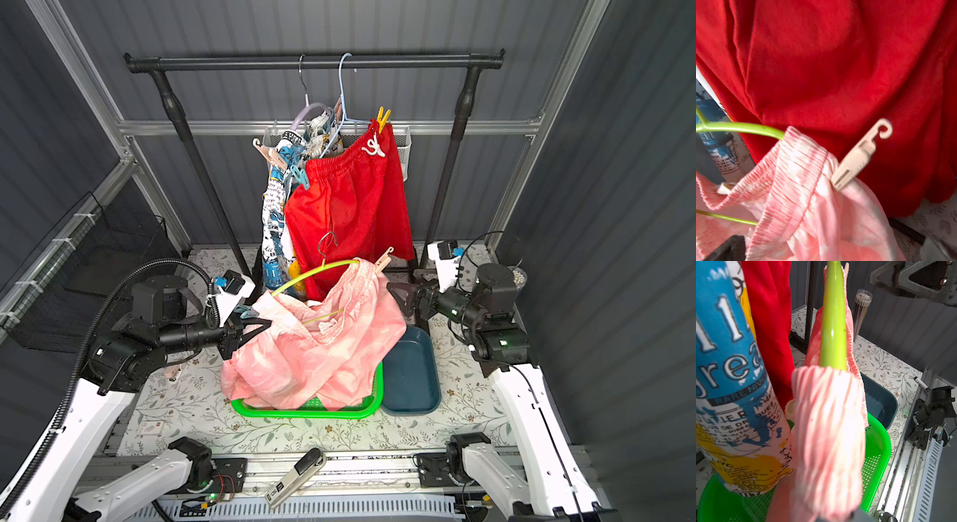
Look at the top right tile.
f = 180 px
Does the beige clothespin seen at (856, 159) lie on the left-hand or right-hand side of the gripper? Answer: right
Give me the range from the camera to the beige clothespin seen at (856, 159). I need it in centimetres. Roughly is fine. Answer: about 14 cm
